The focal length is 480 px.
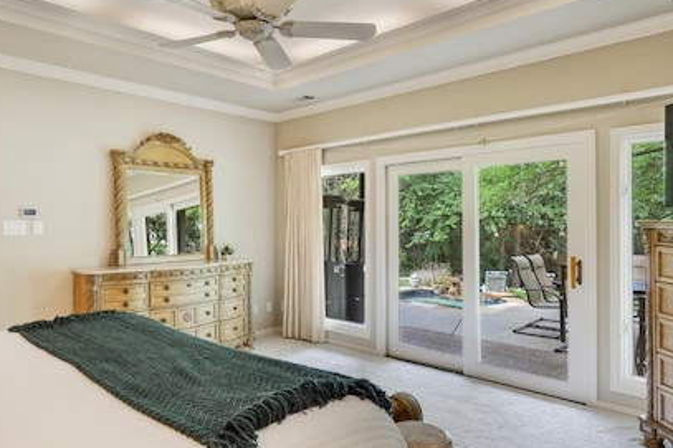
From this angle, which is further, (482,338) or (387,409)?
(482,338)

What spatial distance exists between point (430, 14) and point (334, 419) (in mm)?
3345

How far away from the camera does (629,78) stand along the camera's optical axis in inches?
141

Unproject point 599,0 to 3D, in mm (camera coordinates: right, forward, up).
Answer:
(1583, 3135, 1368)

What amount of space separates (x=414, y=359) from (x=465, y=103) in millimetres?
2497

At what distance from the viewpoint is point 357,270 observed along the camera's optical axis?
5.38 metres

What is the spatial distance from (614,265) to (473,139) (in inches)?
58.5

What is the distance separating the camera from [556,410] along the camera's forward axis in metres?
3.71

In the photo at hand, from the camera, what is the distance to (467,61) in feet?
13.6

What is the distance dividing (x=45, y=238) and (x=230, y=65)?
227 cm

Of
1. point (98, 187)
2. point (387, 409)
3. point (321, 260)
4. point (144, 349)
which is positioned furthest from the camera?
point (321, 260)

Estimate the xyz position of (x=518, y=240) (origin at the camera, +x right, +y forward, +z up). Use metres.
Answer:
(1.51, 4.27, -0.14)

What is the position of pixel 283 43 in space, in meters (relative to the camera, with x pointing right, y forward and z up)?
(-0.50, 4.25, 1.62)

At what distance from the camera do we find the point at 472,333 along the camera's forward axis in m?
4.47

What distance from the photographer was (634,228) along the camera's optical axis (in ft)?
12.3

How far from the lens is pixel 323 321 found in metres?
5.48

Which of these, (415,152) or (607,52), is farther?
(415,152)

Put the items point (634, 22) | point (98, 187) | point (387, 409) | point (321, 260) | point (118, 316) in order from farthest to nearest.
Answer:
point (321, 260)
point (98, 187)
point (634, 22)
point (118, 316)
point (387, 409)

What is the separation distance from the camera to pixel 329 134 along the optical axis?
5.38m

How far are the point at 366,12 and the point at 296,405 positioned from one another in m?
3.20

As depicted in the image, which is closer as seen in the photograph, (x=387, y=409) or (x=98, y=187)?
(x=387, y=409)

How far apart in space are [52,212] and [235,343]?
223 centimetres

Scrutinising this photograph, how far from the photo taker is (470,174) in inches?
175
